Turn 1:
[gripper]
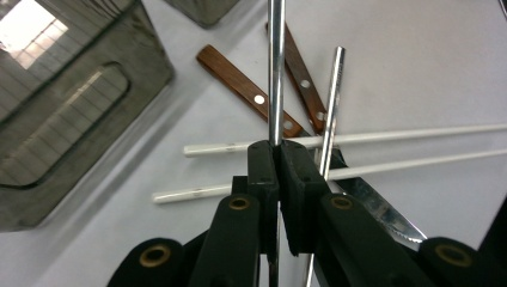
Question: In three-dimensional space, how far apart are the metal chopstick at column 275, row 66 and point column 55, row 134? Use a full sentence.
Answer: Measured point to point, the metal chopstick at column 275, row 66 and point column 55, row 134 are 11.9 centimetres apart.

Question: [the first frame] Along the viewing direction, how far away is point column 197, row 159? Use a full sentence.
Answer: Measured from the camera, point column 197, row 159 is 18.2 centimetres away.

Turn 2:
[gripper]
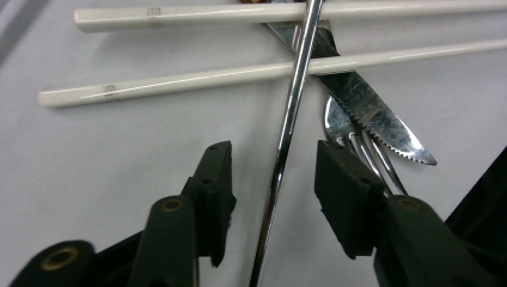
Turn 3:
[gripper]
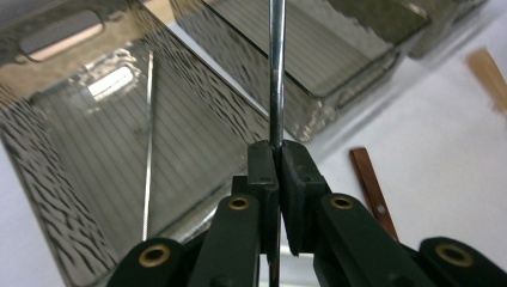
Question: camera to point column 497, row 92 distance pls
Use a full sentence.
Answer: The distance from the camera to point column 497, row 92 comes out to 28.0 centimetres.

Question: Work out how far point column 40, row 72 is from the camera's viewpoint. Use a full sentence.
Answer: Point column 40, row 72 appears at a camera distance of 28.7 centimetres.

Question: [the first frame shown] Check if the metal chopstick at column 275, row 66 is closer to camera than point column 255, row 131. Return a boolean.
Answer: true

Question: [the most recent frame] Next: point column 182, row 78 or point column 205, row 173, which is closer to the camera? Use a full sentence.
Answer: In the comparison between point column 182, row 78 and point column 205, row 173, the closer to the camera is point column 205, row 173.

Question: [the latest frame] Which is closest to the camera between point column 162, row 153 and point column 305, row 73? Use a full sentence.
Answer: Of point column 305, row 73 and point column 162, row 153, the one nearer the lens is point column 162, row 153.

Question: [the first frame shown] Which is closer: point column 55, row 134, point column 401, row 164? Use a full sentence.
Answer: Between point column 55, row 134 and point column 401, row 164, the lens is nearest to point column 55, row 134.

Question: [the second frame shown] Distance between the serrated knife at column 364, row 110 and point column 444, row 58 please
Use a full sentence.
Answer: A straight line from the serrated knife at column 364, row 110 to point column 444, row 58 would be 5.2 centimetres long.

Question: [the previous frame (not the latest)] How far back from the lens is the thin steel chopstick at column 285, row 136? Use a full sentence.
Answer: The estimated depth of the thin steel chopstick at column 285, row 136 from the camera is 10.9 centimetres.

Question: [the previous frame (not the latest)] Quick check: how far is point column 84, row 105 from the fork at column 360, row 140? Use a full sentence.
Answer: The direct distance between point column 84, row 105 and the fork at column 360, row 140 works out to 12.8 centimetres.

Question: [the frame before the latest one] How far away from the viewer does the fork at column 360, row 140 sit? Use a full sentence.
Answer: The camera depth at the fork at column 360, row 140 is 12.2 centimetres.

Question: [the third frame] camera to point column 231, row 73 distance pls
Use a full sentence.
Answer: In camera coordinates, point column 231, row 73 has a depth of 29.6 centimetres.

